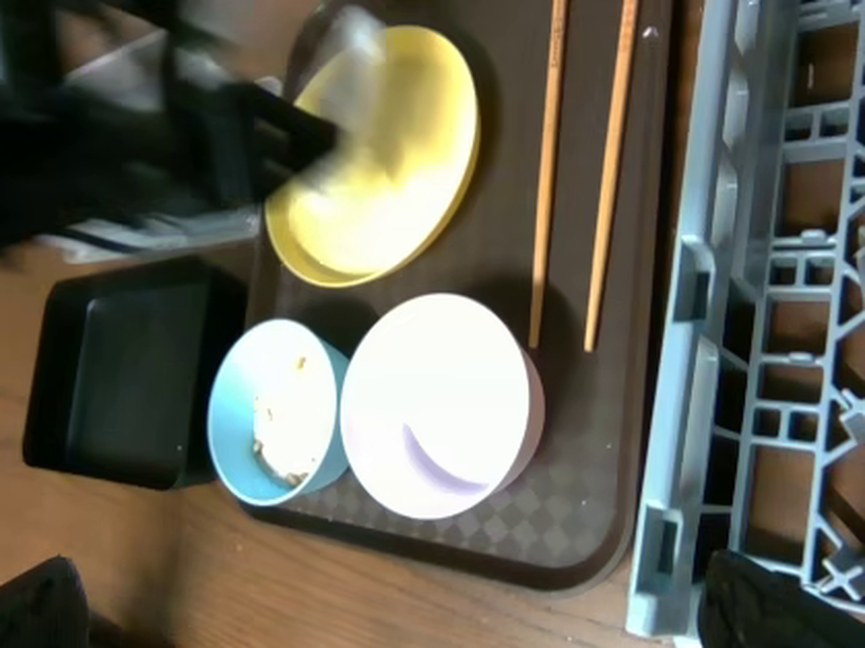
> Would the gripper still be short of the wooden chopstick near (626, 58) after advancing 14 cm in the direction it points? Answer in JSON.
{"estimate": true}
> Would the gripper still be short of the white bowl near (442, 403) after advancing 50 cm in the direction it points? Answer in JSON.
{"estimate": false}
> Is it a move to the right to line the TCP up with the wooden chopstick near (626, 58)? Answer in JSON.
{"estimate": true}
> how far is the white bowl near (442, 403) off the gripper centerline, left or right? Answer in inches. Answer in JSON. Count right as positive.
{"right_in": 1.4}
